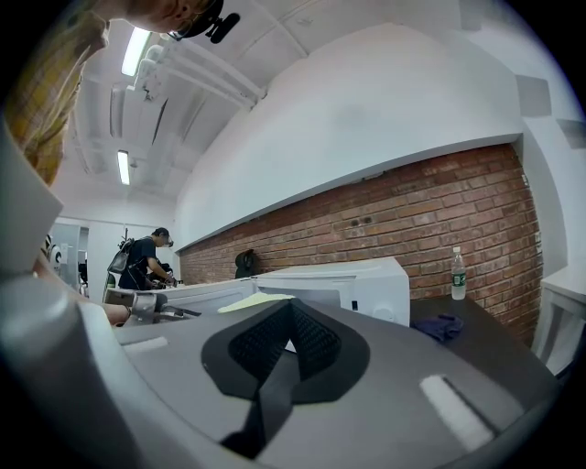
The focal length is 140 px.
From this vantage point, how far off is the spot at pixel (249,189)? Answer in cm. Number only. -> 111.4
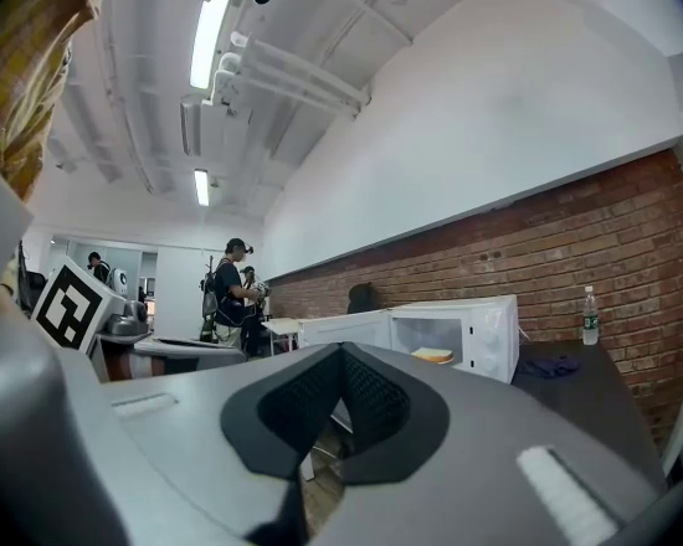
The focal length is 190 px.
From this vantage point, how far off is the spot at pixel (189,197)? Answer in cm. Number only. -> 355.1
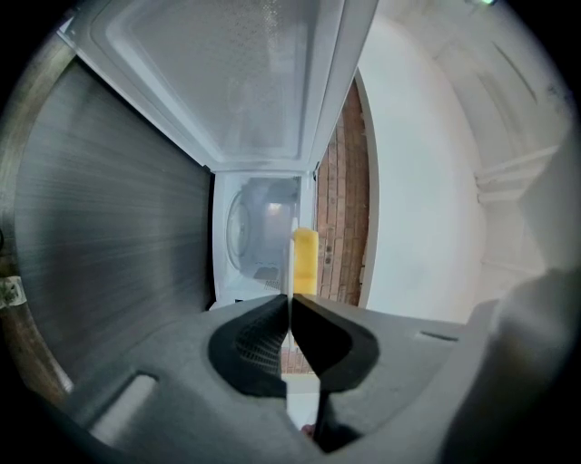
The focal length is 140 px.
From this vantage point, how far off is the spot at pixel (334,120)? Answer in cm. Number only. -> 13.7
